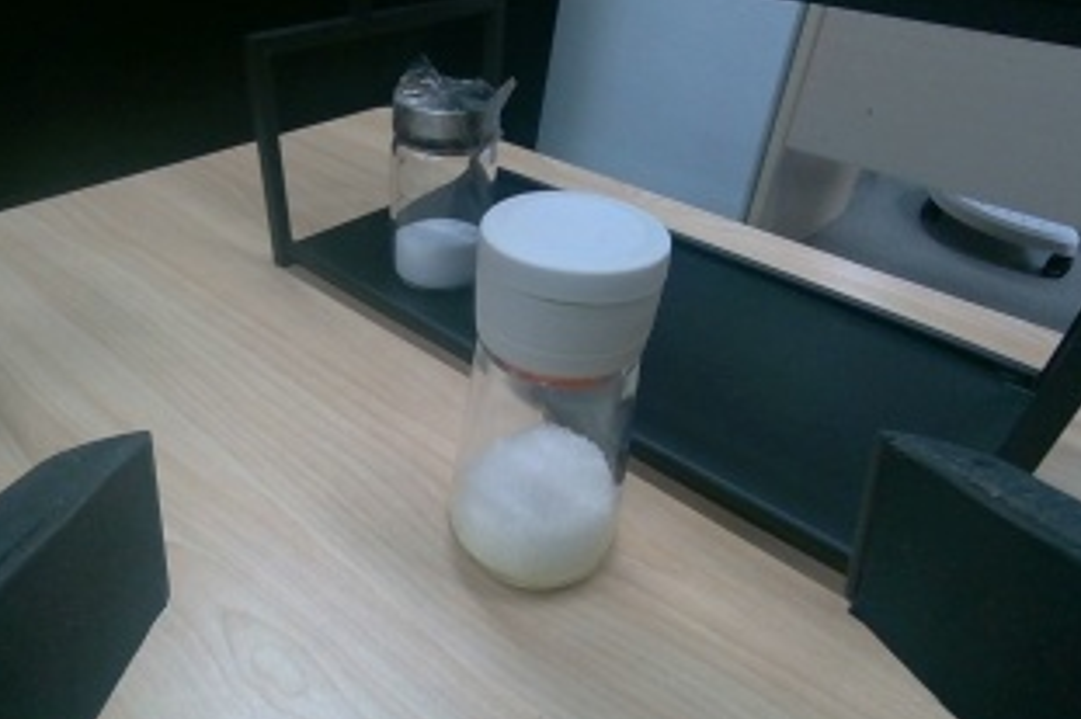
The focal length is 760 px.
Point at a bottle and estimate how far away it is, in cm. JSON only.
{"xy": [571, 248], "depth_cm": 22.2}
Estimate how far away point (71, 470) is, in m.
0.08
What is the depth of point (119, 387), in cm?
39.4
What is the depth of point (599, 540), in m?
0.29
